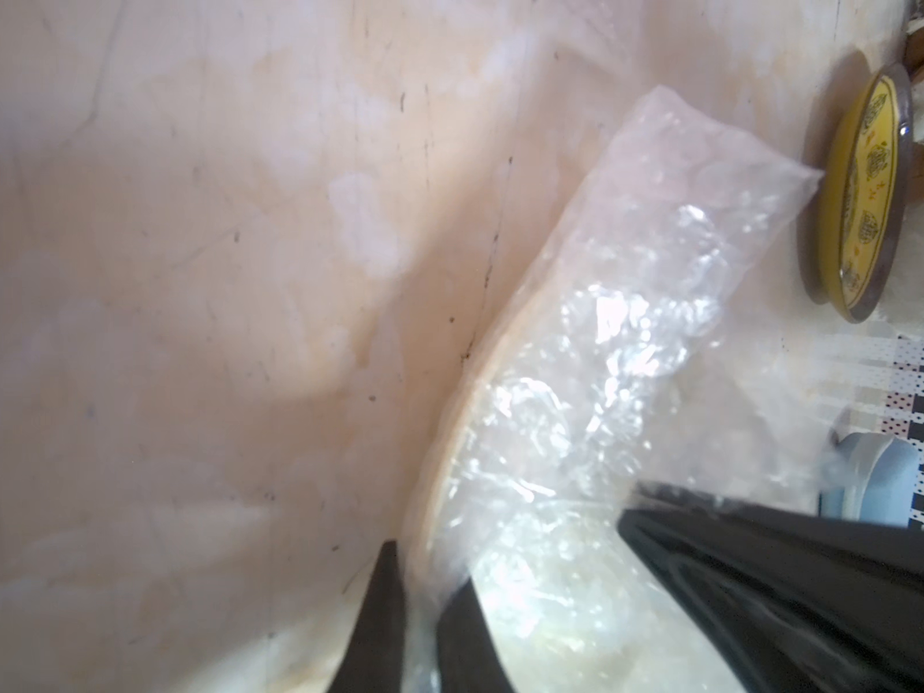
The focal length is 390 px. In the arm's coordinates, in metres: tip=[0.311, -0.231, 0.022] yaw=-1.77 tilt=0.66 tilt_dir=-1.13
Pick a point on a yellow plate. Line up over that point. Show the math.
Yellow plate: at (862, 198)
Spot straight below the gripper: (395, 540)
Error right in the picture ≈ 0.341 m
Error up in the picture ≈ 0.123 m
Picture right, in the arm's axes = (cos(yaw), sin(yaw)) = (cos(-1.77), sin(-1.77)) = (-0.198, -0.980)
Picture up, in the arm's axes = (-sin(yaw), cos(yaw)) = (0.980, -0.198)
Move = error right * picture right + error up * picture up = 0.341 * (-0.198, -0.980) + 0.123 * (0.980, -0.198) = (0.053, -0.359) m
New position = tip + move = (0.311, -0.231) + (0.053, -0.359) = (0.364, -0.590) m
Length of the move = sqrt(0.053^2 + (-0.359)^2) = 0.363 m
Lined up already (within 0.02 m)? 0.363 >= 0.02, so no
